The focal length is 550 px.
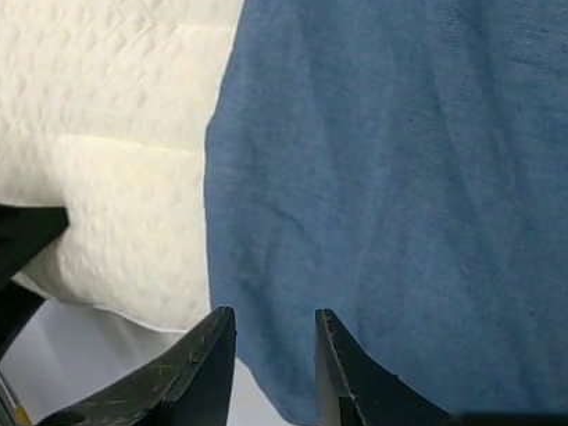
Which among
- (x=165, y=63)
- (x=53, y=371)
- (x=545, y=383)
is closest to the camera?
(x=545, y=383)

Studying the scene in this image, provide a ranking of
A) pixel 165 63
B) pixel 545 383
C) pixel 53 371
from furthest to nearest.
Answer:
1. pixel 53 371
2. pixel 165 63
3. pixel 545 383

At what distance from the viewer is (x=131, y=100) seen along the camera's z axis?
0.952 ft

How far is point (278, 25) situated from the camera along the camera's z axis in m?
0.262

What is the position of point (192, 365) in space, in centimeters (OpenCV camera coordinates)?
(-1.7, 2.8, 9.7)

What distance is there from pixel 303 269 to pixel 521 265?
97 mm

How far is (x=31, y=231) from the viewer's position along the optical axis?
31.7 cm

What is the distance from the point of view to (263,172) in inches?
10.10

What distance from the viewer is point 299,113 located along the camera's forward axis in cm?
25.0

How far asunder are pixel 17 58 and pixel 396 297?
9.78 inches

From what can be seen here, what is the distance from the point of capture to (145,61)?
293mm

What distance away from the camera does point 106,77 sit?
296 mm

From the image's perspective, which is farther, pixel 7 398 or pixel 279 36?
pixel 7 398

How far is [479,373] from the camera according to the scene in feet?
0.790

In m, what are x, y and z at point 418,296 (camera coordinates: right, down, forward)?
(0.062, 0.039, 0.249)

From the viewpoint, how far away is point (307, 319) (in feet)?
0.842

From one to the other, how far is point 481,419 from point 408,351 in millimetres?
228

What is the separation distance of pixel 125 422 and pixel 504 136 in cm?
21.6

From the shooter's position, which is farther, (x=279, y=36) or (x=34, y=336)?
(x=34, y=336)

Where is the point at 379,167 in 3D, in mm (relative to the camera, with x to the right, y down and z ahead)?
(44, -21, 254)

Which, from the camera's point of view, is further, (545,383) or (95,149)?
(95,149)

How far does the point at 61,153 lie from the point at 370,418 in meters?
0.281

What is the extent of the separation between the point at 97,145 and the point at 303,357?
0.524 feet
